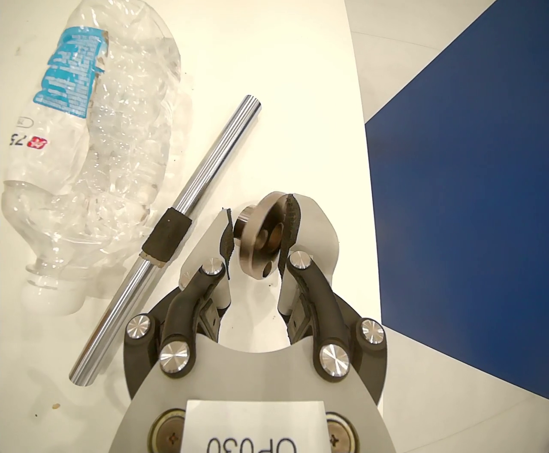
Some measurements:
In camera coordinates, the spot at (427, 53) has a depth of 40.1 inches.
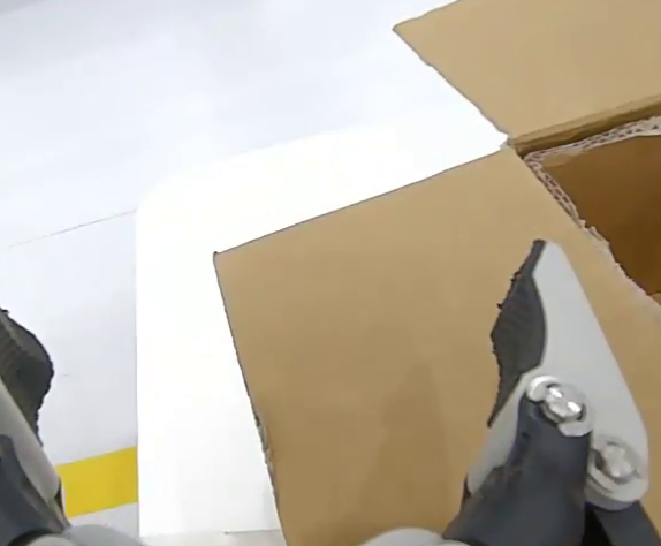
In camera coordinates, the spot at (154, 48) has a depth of 67.1 inches.
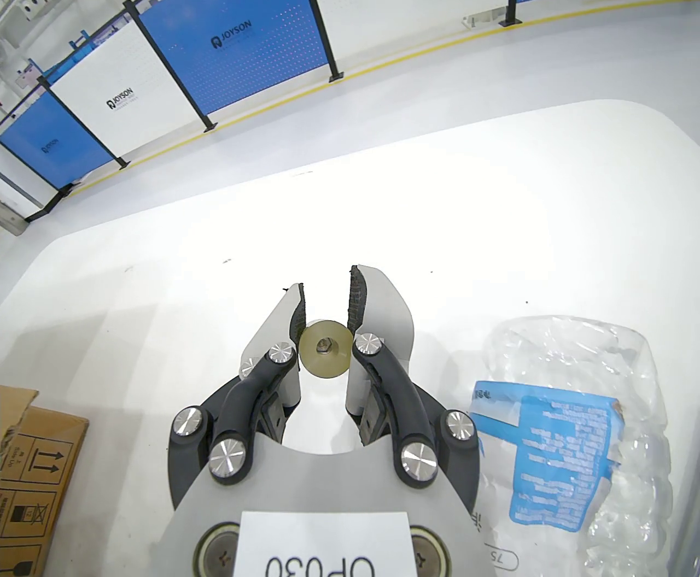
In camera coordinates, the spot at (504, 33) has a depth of 67.3 inches.
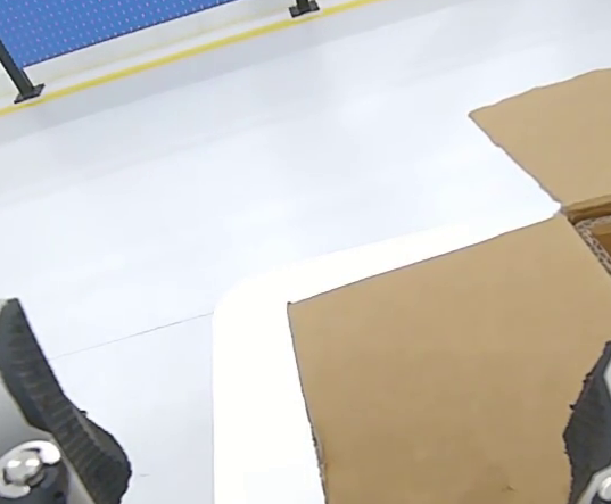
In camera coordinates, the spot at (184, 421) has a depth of 46.3 inches.
